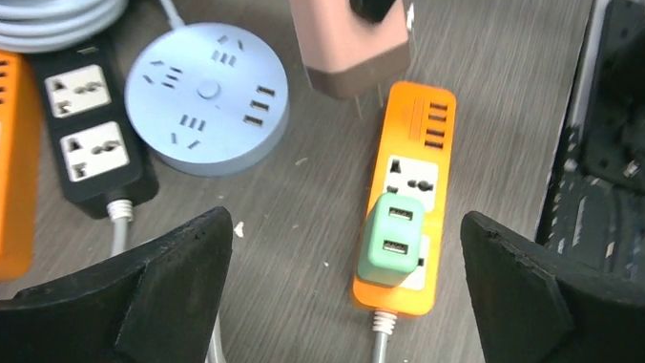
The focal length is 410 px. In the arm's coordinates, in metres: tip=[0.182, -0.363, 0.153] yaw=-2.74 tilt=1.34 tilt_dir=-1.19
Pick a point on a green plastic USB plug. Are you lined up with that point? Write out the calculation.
Green plastic USB plug: at (392, 232)
Spot straight below the gripper: (332, 286)
Error right in the picture: about 0.027 m
Error up in the picture: about 0.012 m
Picture right, in the arm's axes = (cos(yaw), sin(yaw)) = (cos(-2.74), sin(-2.74)) = (-0.920, -0.391)
Picture up, in the arm's axes = (-sin(yaw), cos(yaw)) = (0.391, -0.920)
Move = error right * picture right + error up * picture up = 0.027 * (-0.920, -0.391) + 0.012 * (0.391, -0.920) = (-0.020, -0.022) m
Target = tip + move = (0.182, -0.363) + (-0.020, -0.022) = (0.162, -0.385) m
Length of the move = sqrt((-0.020)^2 + (-0.022)^2) = 0.030 m
Lined up (within 0.02 m)? 0.030 >= 0.02, so no
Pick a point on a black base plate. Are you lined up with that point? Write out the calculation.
Black base plate: at (606, 160)
Spot straight below the gripper: (332, 286)
Error right in the picture: about 0.207 m
Error up in the picture: about 0.094 m
Picture right, in the arm's axes = (cos(yaw), sin(yaw)) = (cos(-2.74), sin(-2.74)) = (-0.920, -0.391)
Picture up, in the arm's axes = (-sin(yaw), cos(yaw)) = (0.391, -0.920)
Move = error right * picture right + error up * picture up = 0.207 * (-0.920, -0.391) + 0.094 * (0.391, -0.920) = (-0.154, -0.167) m
Target = tip + move = (0.182, -0.363) + (-0.154, -0.167) = (0.028, -0.530) m
Length of the move = sqrt((-0.154)^2 + (-0.167)^2) = 0.227 m
Lined up (within 0.02 m)? 0.227 >= 0.02, so no
